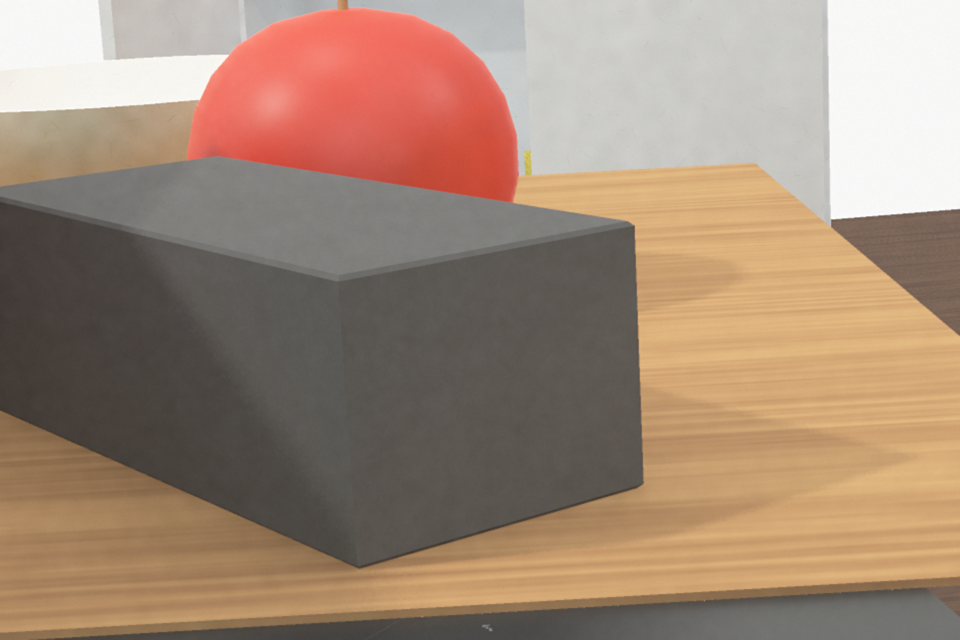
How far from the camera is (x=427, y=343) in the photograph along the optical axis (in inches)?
12.14

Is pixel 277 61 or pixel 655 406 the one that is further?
pixel 277 61

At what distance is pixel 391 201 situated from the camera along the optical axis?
364mm

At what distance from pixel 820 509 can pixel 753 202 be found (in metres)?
0.31

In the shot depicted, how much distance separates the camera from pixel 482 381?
0.32 metres

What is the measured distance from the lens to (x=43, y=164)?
23.05 inches

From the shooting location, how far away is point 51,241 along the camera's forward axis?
1.240ft

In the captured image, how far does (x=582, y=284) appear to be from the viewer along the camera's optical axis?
1.068ft

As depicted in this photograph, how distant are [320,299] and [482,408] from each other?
34 mm

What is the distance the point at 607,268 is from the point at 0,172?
1.024 ft

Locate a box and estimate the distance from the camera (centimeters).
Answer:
(326,347), 30.3 centimeters

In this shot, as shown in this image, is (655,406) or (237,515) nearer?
(237,515)

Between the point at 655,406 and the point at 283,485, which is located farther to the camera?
the point at 655,406

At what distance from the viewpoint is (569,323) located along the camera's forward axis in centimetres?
32.5

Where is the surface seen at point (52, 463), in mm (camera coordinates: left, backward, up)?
(81, -375, -27)

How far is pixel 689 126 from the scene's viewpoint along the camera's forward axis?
2228mm

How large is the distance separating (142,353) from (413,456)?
0.226 feet

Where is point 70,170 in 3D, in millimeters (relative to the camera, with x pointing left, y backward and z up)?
(122, -587, 44)
